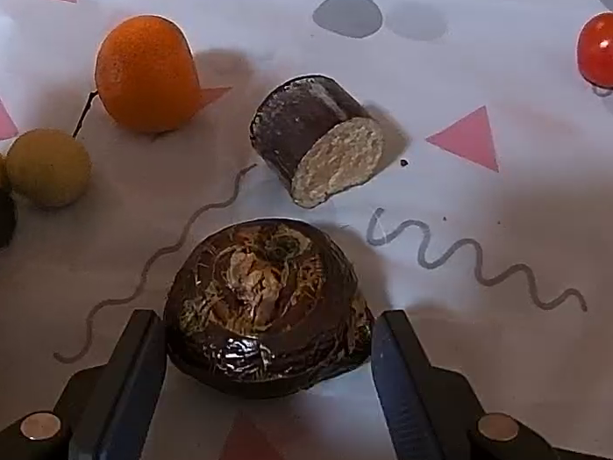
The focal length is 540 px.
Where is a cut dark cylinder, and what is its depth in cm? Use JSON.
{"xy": [310, 130], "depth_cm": 14.8}
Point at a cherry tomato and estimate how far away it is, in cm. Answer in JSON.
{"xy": [608, 46], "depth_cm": 17.5}
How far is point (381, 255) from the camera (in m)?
0.15
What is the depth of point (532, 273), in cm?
13.8
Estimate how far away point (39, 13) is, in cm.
24.6
